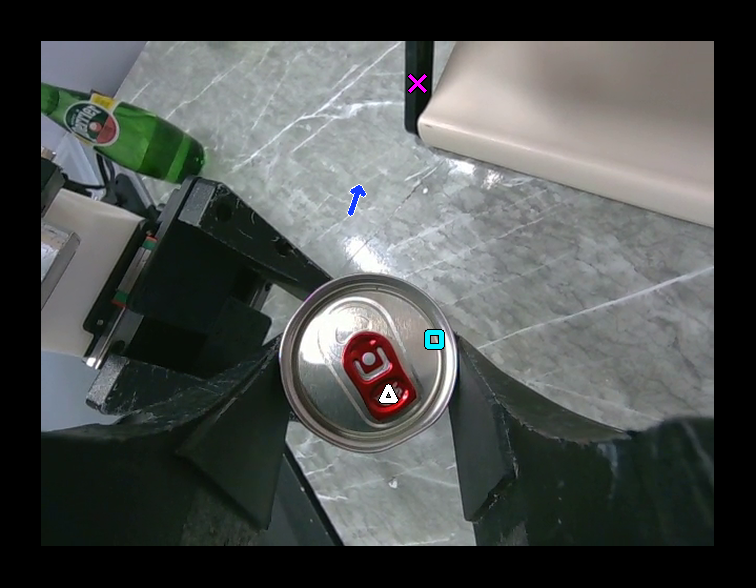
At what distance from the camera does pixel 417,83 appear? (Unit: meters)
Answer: approx. 0.323 m
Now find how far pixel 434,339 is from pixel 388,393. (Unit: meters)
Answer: approx. 0.022 m
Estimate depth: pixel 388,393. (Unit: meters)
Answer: approx. 0.125 m
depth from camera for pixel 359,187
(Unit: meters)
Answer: approx. 0.388 m
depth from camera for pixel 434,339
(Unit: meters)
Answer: approx. 0.128 m
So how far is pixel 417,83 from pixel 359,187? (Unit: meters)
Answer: approx. 0.105 m
